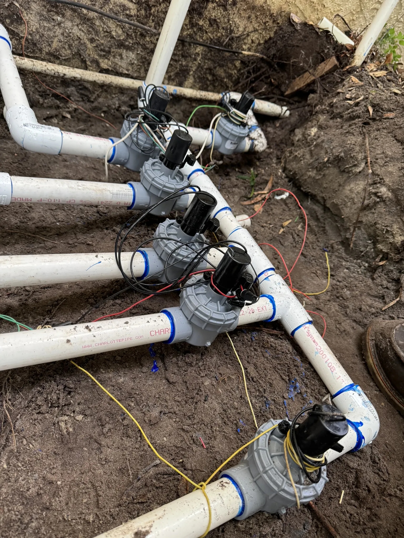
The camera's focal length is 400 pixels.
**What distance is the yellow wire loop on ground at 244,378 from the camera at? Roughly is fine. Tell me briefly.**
Looks like 700 millimeters.

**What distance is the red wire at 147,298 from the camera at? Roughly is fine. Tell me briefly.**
Looks like 728 millimeters.

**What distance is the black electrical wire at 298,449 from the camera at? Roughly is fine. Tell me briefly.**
Looks like 494 millimeters.

